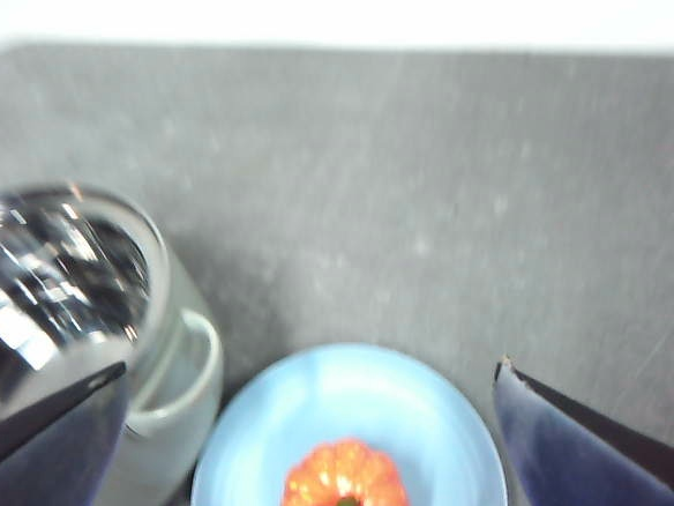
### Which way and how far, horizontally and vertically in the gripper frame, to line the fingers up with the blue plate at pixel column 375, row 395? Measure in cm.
Right: 4.6 centimeters; down: 15.0 centimeters.

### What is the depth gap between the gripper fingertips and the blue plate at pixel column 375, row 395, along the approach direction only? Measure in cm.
Roughly 21.2 centimeters.

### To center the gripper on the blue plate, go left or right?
Right.

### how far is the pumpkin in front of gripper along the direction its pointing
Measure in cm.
Roughly 12.1 centimeters.

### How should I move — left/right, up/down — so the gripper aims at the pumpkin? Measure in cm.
Right: 2.3 centimeters; down: 14.5 centimeters.

